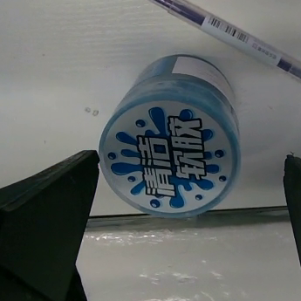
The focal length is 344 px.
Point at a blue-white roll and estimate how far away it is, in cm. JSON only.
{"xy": [170, 148], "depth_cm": 15.0}
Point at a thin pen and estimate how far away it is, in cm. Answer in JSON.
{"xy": [246, 46], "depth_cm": 19.5}
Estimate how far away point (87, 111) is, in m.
0.219
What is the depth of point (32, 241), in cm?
9.5
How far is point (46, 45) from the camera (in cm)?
20.3
